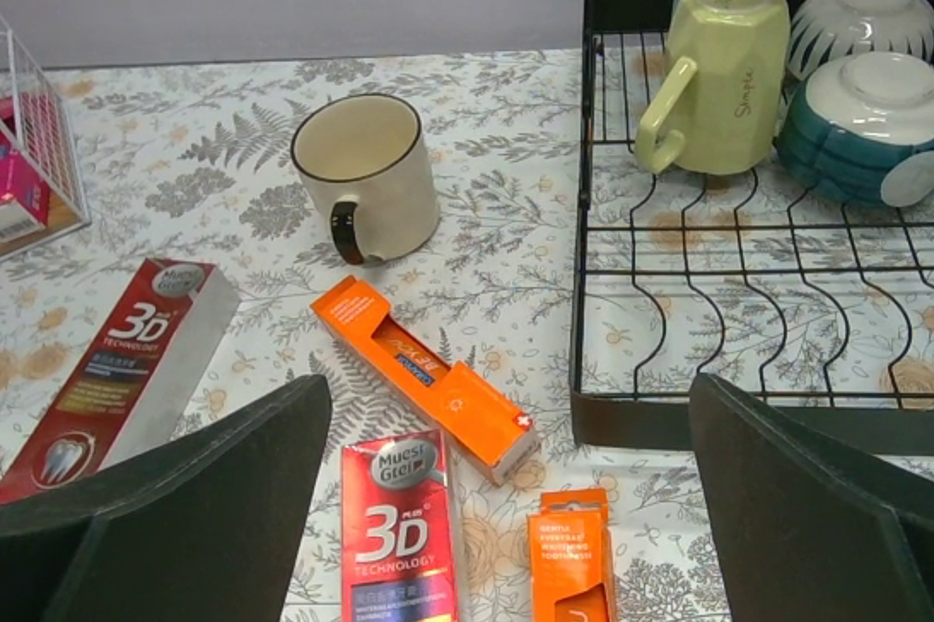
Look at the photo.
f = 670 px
the black dish rack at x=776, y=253 from gripper fingertips: 35.8 centimetres
L/R of the cream mug at x=359, y=147 w.r.t. gripper: left
the red carton at x=120, y=407 from gripper fingertips: 33.5 centimetres
tool tip to the slim orange box at x=574, y=614: 21.2 centimetres
